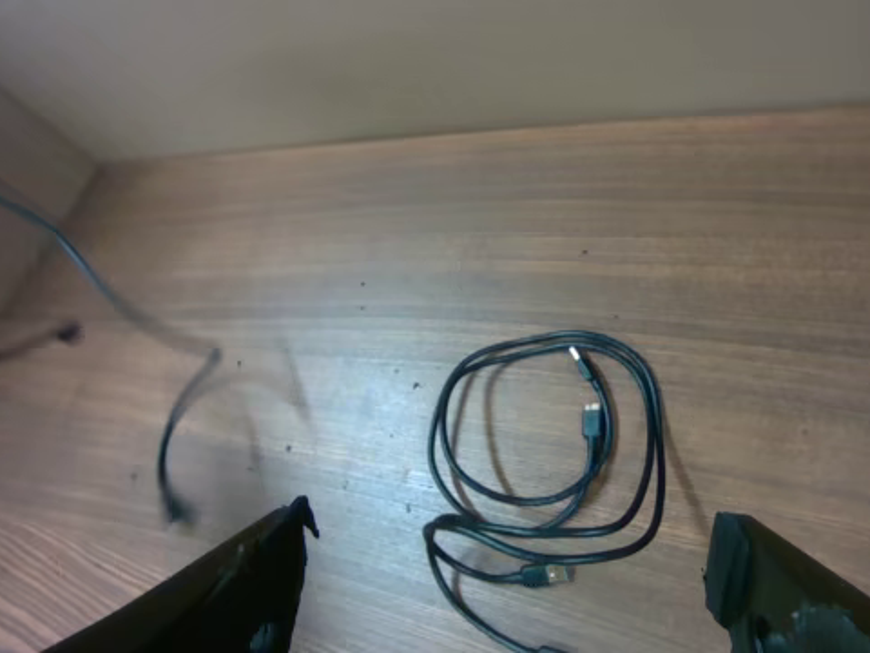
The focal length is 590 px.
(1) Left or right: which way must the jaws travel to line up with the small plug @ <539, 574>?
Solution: The answer is right.
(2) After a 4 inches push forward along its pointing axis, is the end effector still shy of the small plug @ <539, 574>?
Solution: Yes
